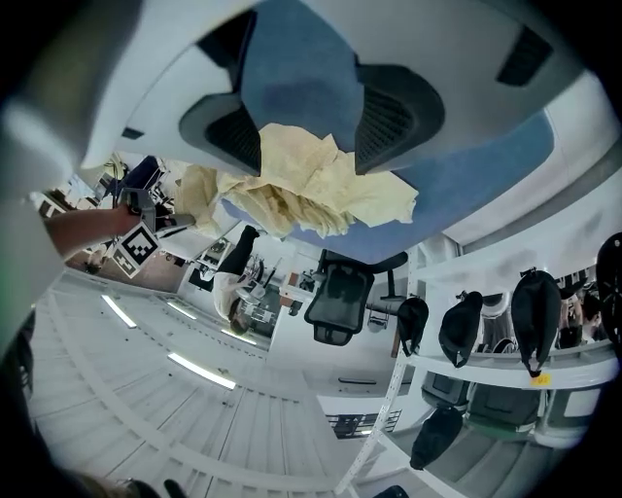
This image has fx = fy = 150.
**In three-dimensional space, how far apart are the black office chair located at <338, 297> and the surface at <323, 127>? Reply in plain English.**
From the black office chair located at <338, 297> to the surface at <323, 127> it is 1.219 m.

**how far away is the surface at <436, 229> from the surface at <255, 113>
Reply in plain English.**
A string stretched from the surface at <255, 113> to the surface at <436, 229> would measure 0.442 m.

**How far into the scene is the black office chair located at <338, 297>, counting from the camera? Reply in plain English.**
The black office chair located at <338, 297> lies at roughly 1.209 m from the camera.

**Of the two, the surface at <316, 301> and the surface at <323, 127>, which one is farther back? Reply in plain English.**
Checking the surface at <316, 301> against the surface at <323, 127>, the farther from the camera turns out to be the surface at <316, 301>.

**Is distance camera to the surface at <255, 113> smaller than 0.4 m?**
Yes

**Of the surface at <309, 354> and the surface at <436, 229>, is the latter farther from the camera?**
No

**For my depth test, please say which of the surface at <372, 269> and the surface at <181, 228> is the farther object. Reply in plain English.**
In terms of distance to the camera, between the surface at <372, 269> and the surface at <181, 228> the larger belongs to the surface at <372, 269>.

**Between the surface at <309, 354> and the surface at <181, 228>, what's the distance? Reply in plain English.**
The 3D distance between the surface at <309, 354> and the surface at <181, 228> comes to 4.396 m.

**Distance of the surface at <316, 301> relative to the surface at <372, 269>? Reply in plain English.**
The actual distance between the surface at <372, 269> and the surface at <316, 301> is close to 0.545 m.

